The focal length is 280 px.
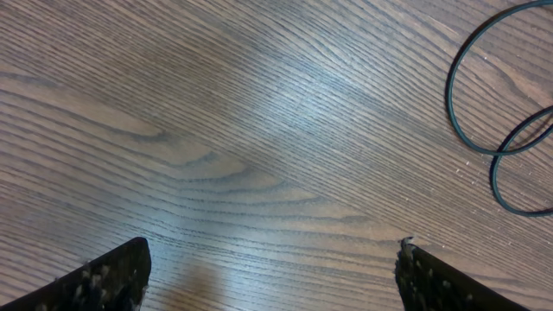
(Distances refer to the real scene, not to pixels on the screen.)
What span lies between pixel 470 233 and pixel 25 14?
39.1 centimetres

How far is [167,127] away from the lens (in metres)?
0.21

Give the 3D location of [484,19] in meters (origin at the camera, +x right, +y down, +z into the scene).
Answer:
(0.164, -0.108, 0.220)

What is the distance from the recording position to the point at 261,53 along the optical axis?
8.10 inches

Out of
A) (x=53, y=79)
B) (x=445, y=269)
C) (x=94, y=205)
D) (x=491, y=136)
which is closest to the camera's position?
(x=445, y=269)

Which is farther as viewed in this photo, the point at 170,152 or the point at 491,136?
the point at 491,136

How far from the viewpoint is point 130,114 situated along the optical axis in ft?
0.67

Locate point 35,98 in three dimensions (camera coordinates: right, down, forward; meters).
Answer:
(-0.169, -0.041, 0.194)

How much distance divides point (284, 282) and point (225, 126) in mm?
146

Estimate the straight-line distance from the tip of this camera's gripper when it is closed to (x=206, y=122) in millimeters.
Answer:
140

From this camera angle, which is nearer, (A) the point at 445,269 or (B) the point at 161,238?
(A) the point at 445,269

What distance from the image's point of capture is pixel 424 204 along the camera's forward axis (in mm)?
247

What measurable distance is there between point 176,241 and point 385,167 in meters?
0.18

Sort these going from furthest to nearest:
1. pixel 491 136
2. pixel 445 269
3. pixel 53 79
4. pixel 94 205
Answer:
pixel 491 136 > pixel 94 205 > pixel 53 79 > pixel 445 269

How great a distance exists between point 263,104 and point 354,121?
74mm

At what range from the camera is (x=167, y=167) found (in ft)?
0.70

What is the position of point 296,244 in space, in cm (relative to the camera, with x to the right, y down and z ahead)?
(1.7, 7.6, 24.1)

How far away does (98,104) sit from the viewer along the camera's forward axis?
7.86 inches

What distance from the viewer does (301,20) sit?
0.20 m

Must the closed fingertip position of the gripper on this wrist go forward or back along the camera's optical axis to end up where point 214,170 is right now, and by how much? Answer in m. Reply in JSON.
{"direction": "forward", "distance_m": 0.124}

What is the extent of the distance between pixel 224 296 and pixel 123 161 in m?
0.14

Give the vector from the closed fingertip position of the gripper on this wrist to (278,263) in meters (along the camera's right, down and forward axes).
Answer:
(0.002, 0.059, 0.147)

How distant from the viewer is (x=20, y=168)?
202 millimetres

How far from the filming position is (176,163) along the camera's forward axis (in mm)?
215

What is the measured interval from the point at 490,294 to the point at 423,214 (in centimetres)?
20.7

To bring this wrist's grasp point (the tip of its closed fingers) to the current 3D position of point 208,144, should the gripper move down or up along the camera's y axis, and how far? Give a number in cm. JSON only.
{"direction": "up", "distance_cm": 4.3}

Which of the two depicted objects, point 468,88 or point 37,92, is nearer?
point 37,92
